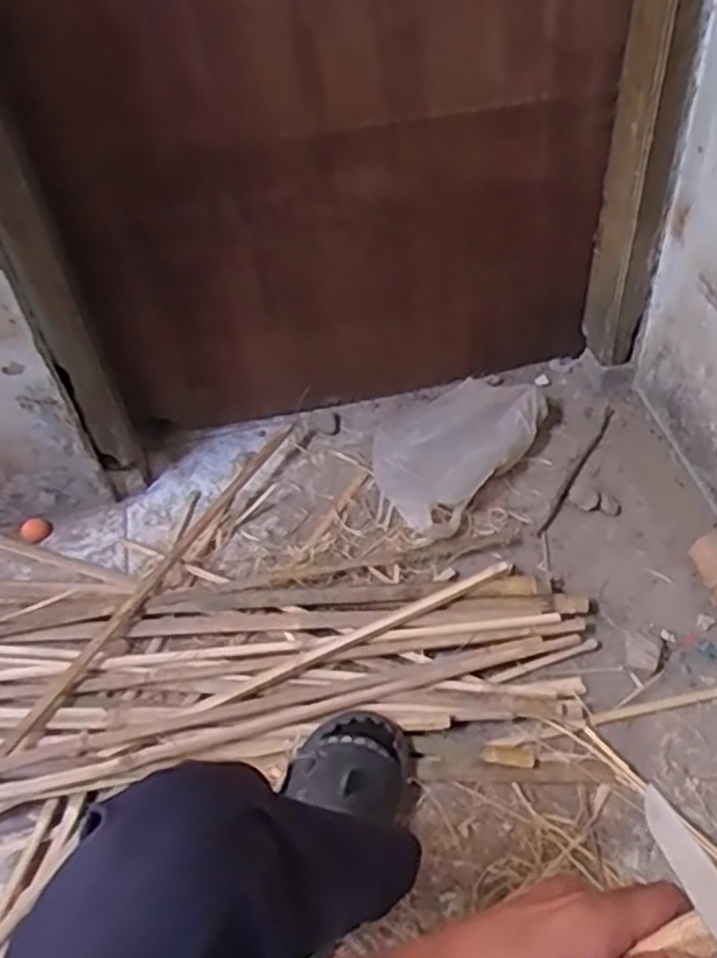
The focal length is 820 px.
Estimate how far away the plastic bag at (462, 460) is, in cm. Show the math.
Endpoints: (534, 383), (404, 522)
Real span ≈ 31.6 cm
Span in the image = √((534 − 404)² + (522 − 383)²) = 190 px
Depth = focal length × real span / span in the image = 820 × 31.6 / 190 = 136.4 cm
